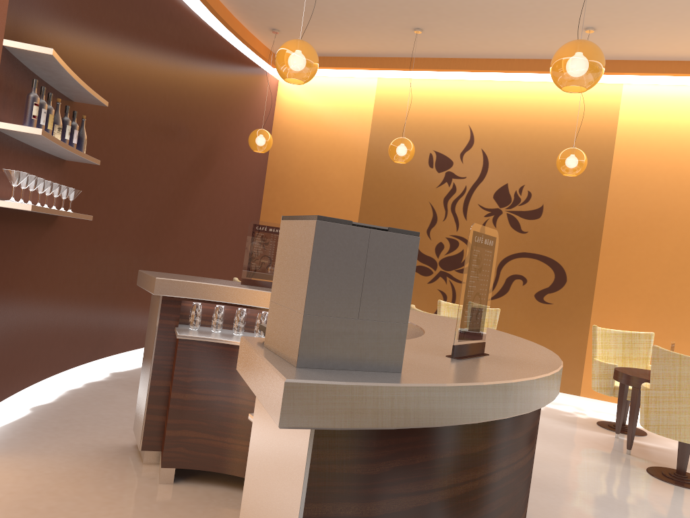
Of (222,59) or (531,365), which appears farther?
(222,59)

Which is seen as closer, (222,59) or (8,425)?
(8,425)

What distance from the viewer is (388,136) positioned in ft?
26.7

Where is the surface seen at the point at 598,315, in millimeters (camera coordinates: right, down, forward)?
(3025, 679, 7125)

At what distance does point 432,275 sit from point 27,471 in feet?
18.2

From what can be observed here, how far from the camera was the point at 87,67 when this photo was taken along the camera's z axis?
4658mm

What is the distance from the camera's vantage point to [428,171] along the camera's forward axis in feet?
26.0

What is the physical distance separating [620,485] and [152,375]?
11.0 feet

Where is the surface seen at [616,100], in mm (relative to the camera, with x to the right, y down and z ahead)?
(3252, -1895, 7166)

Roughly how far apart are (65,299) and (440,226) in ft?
15.4

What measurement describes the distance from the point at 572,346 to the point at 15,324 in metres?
5.93

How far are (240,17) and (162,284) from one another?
4.73 m

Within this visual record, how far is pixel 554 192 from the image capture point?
24.1ft

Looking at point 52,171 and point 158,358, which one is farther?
point 52,171

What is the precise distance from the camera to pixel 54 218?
4.43 meters

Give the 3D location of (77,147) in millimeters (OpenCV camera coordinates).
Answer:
(-1958, -817, 4380)

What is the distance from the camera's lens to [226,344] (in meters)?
3.29

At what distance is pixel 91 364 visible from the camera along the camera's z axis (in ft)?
18.6

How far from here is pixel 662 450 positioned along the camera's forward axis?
5512mm

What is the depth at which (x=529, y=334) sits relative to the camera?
7.39 metres

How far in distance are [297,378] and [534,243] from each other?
6.68 metres

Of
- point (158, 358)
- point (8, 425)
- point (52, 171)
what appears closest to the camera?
point (158, 358)

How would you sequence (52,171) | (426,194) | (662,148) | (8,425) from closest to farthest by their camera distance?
(8,425) < (52,171) < (662,148) < (426,194)
